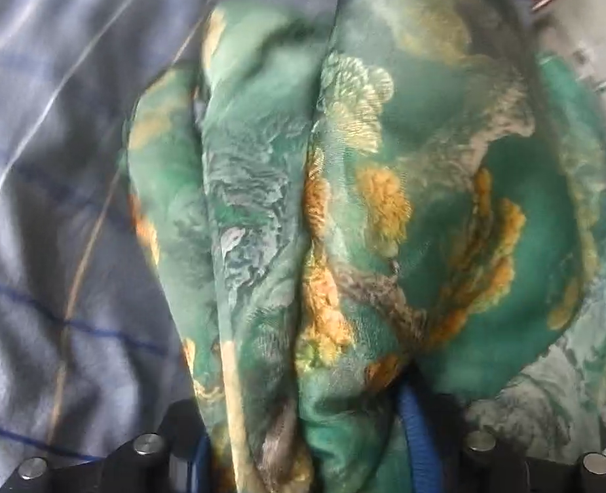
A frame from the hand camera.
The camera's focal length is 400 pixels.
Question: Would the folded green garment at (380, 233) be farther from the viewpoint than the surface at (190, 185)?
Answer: No

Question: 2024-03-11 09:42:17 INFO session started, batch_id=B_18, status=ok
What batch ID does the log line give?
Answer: The batch ID is B_18.

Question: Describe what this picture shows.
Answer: A bunched-up green fabric with a gold and grey pattern is between black gripper parts with blue pieces, above a grey cloth with crossing lines.

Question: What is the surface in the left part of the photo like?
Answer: Grey fabric with blue and tan lines

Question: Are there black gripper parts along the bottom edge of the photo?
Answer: Yes, there are.

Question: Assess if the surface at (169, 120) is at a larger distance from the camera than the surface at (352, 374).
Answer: Yes

